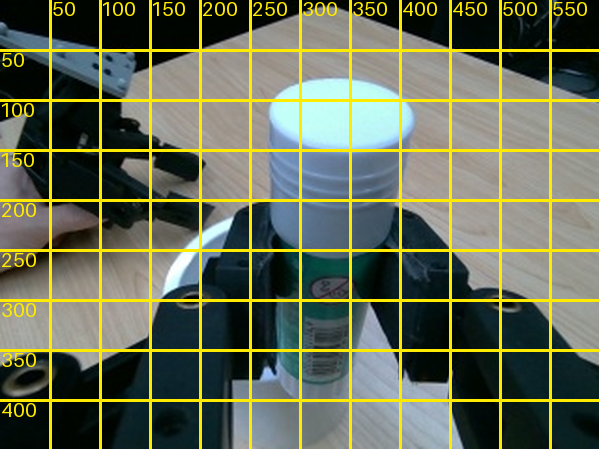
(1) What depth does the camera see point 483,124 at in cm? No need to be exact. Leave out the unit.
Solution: 40
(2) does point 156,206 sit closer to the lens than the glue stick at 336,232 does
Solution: nope
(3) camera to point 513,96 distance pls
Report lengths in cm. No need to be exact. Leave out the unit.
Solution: 44
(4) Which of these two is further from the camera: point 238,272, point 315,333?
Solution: point 315,333
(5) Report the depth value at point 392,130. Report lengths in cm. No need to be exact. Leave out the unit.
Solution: 7
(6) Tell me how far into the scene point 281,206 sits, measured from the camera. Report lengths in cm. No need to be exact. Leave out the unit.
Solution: 8
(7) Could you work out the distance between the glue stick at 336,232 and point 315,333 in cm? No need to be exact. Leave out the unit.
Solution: 3
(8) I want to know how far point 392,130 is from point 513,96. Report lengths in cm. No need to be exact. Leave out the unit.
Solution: 44
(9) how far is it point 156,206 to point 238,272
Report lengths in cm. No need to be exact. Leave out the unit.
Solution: 23
